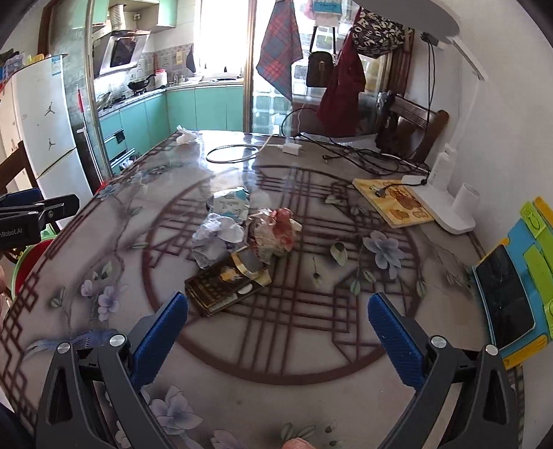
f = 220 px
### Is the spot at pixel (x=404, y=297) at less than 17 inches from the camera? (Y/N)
Y

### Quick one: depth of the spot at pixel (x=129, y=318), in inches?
8.0 inches

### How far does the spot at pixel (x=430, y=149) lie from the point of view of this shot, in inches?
22.7 inches

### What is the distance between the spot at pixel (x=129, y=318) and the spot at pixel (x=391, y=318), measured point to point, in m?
0.263 meters

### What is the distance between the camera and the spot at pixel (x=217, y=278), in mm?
244 millimeters

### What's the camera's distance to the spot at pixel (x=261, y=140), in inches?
24.3 inches

